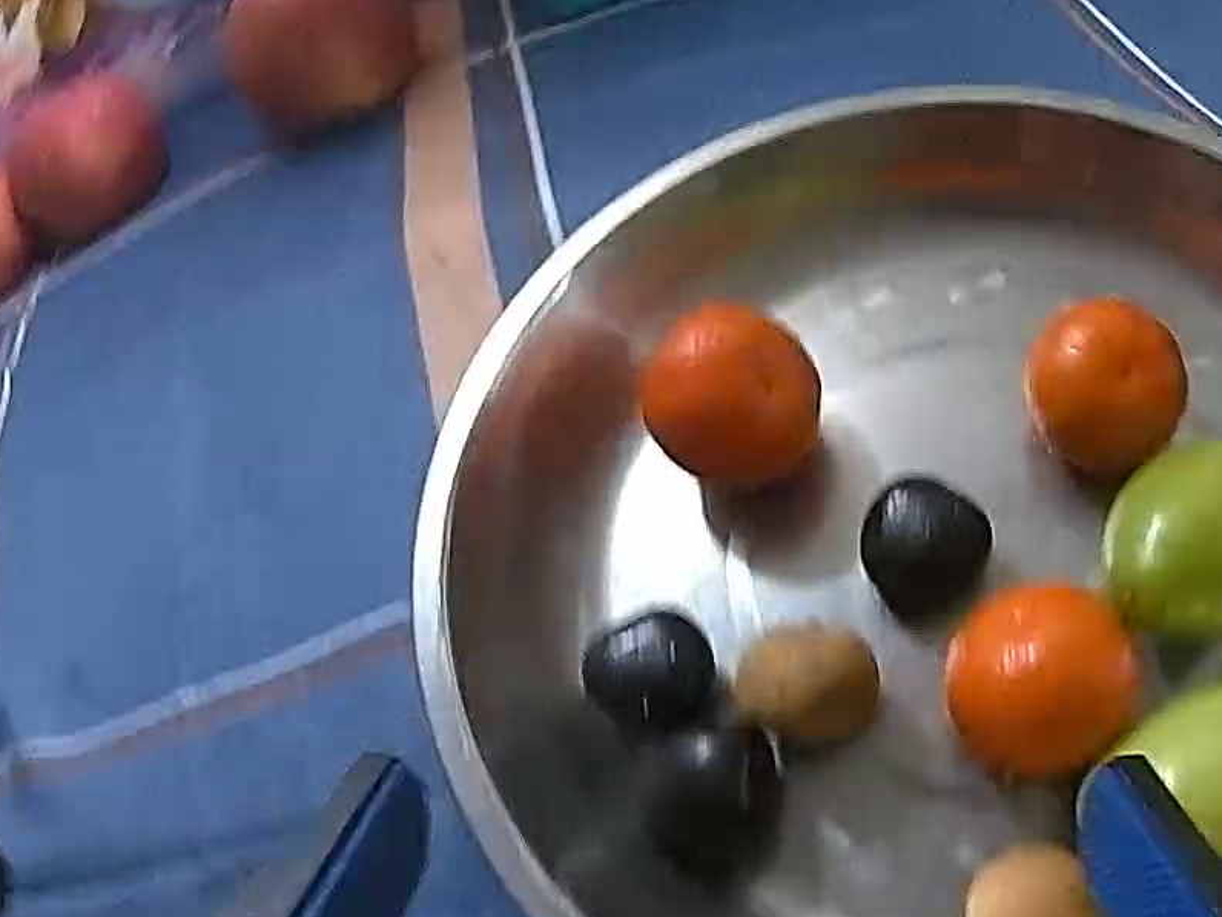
Q: To centre the steel bowl at 904,134 in the frame, would a right or left pan of the camera help?
A: Right.
Q: Does dragging the brown kiwi-like fruit at 809,679 rightward take it away from the middle of the image?
A: Yes.
Q: Taking max over x of the image's centre point and the brown kiwi-like fruit at 809,679, which would be picked, the centre or the object?
A: The object.
